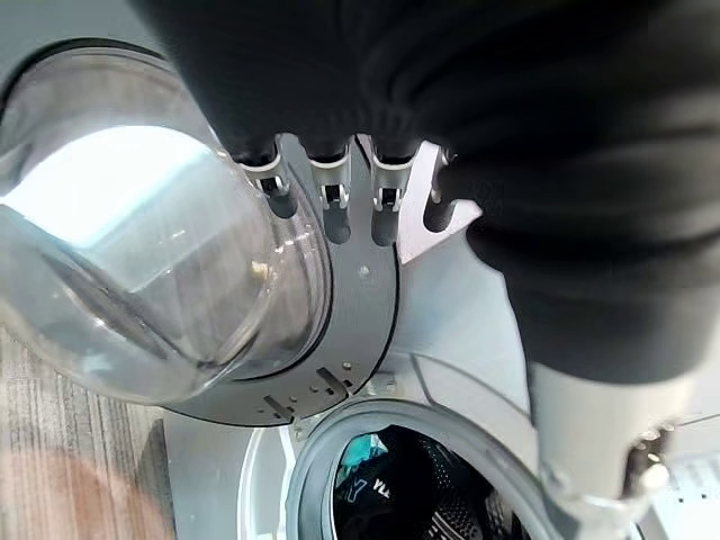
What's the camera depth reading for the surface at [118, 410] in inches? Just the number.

22.6

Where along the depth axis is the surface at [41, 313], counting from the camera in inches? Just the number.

10.4

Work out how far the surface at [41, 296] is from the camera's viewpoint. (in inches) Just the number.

10.3

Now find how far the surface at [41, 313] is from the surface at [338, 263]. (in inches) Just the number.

8.9

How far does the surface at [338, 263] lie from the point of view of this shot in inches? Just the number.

11.4

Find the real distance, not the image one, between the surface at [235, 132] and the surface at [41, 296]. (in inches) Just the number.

10.8

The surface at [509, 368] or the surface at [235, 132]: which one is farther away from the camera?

surface at [509, 368]

